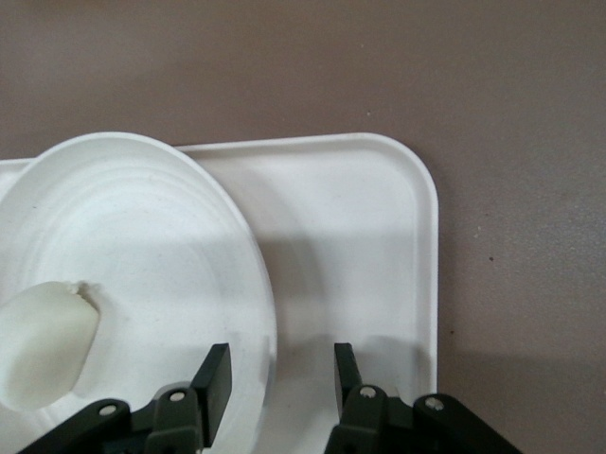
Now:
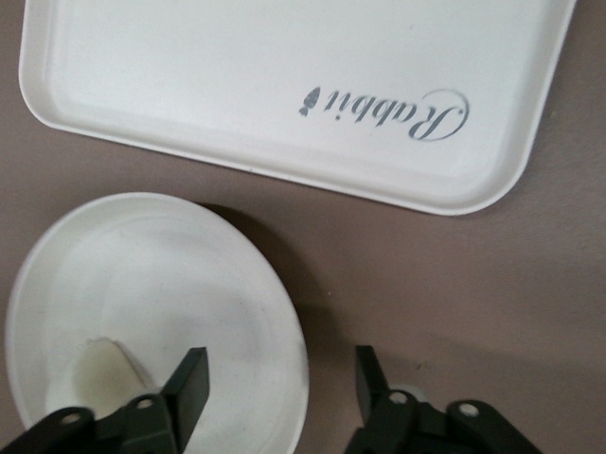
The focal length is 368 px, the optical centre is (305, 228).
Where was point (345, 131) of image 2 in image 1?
out of view
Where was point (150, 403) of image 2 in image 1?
on the gripper
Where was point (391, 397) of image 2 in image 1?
on the gripper
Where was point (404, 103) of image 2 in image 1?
out of view
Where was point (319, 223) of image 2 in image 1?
out of view
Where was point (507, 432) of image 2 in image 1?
on the gripper
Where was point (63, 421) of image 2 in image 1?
on the gripper
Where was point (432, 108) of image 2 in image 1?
out of view
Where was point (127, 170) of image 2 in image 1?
out of view
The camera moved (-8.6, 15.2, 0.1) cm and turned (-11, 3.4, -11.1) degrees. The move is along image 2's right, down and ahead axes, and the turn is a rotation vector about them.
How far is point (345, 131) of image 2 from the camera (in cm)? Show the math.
In image 1: out of view, so can't triangulate
Estimated depth ≈ 19.7 cm
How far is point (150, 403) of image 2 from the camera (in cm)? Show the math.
In image 1: it moves with the camera, so can't triangulate
Estimated depth ≈ 11.1 cm
